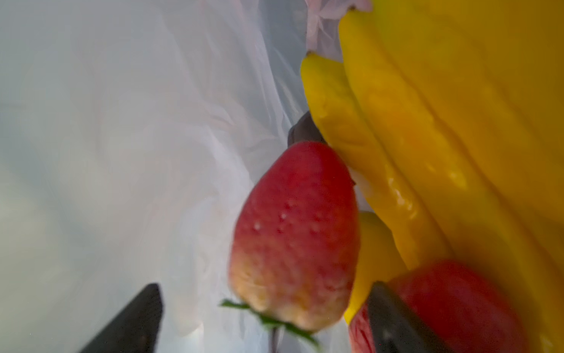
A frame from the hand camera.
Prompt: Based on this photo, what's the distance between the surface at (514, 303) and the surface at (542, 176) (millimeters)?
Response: 38 millimeters

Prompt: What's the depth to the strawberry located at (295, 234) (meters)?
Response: 0.096 meters

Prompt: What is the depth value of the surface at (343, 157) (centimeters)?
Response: 11.6 centimeters

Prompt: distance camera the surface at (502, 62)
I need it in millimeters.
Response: 67 millimeters

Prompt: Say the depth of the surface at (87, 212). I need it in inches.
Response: 12.2 inches

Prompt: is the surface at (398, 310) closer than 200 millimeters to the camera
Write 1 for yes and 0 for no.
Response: 1

